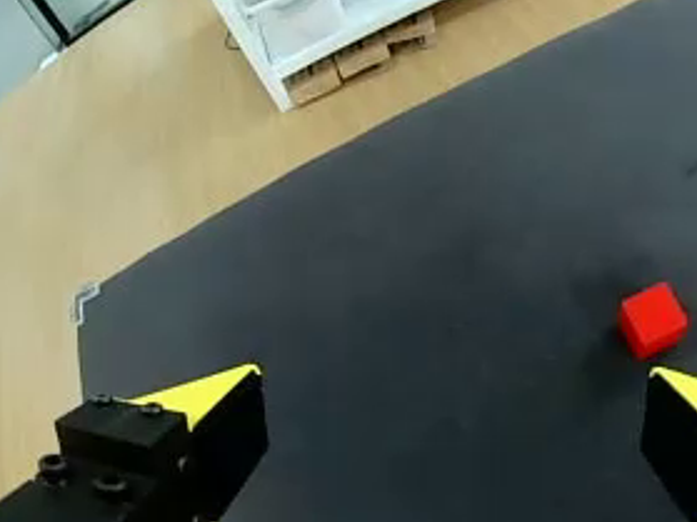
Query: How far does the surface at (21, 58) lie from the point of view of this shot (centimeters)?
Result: 257.2 centimeters.
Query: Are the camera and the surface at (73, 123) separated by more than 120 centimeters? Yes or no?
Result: Yes.
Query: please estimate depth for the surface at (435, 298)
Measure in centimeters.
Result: 34.5 centimeters.
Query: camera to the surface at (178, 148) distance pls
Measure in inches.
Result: 67.2 inches.
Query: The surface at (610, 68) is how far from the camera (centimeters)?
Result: 37.7 centimeters.
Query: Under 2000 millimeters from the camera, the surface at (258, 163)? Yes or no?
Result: Yes.
